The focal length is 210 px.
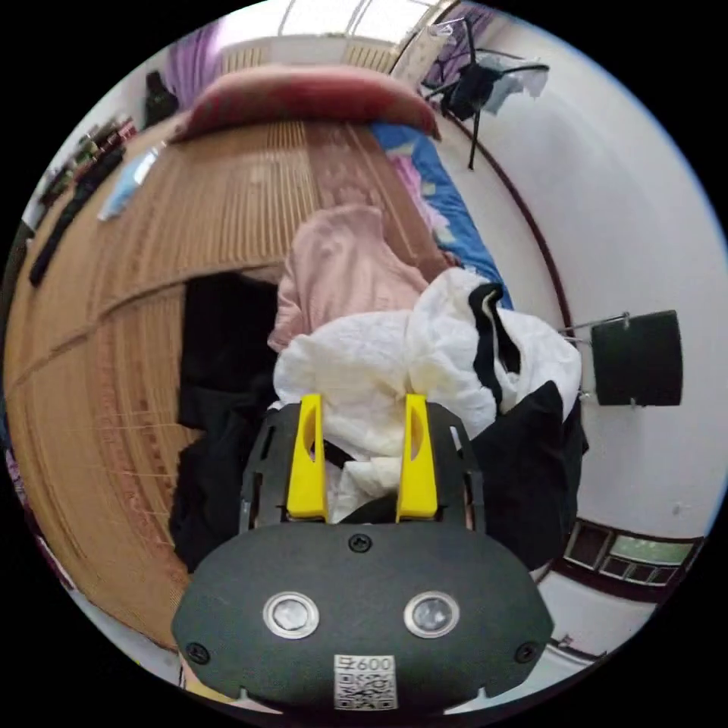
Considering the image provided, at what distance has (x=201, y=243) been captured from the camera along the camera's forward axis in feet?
1.084
